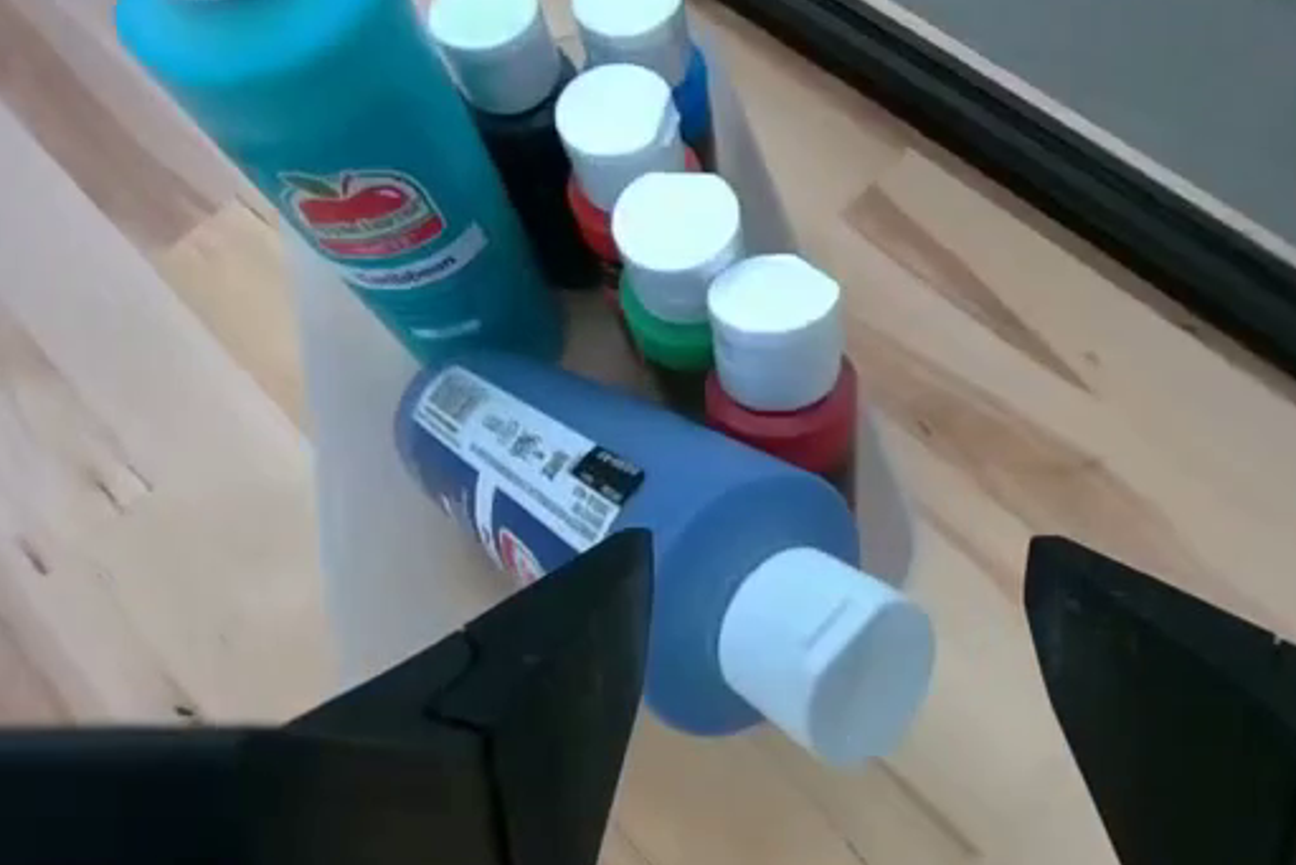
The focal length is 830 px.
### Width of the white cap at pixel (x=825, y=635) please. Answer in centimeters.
3.3 cm

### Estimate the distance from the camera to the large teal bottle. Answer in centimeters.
14.5 cm

